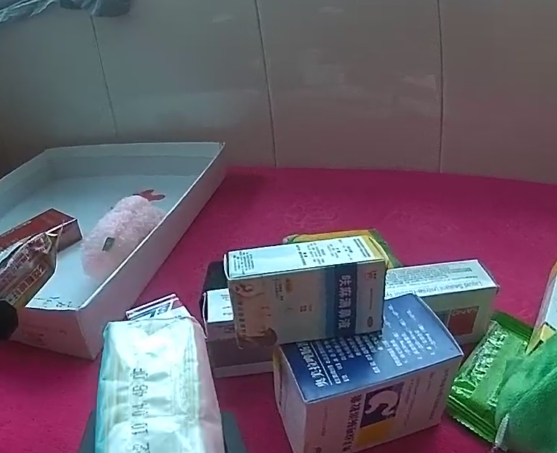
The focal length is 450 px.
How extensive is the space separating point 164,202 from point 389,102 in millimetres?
275

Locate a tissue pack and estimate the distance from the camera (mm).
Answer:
(157, 418), 81 mm

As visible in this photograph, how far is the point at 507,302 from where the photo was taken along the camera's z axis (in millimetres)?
299

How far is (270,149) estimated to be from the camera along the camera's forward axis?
532mm

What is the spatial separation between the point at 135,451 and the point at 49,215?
37.7 cm

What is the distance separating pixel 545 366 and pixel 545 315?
0.264 feet

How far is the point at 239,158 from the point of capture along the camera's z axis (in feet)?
1.778

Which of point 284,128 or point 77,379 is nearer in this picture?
point 77,379

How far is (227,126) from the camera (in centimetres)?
52.5

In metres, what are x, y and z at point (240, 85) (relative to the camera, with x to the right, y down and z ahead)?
(-0.037, -0.163, 0.500)

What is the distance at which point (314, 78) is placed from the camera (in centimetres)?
48.6

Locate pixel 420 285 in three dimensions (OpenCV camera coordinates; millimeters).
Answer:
(82, 30, 246)

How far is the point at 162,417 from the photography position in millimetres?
81

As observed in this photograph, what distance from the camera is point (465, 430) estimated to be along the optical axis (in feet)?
0.676

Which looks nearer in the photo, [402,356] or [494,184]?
[402,356]

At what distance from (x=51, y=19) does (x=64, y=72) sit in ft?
0.245

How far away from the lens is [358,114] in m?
0.498

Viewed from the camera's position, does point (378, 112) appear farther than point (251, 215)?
Yes
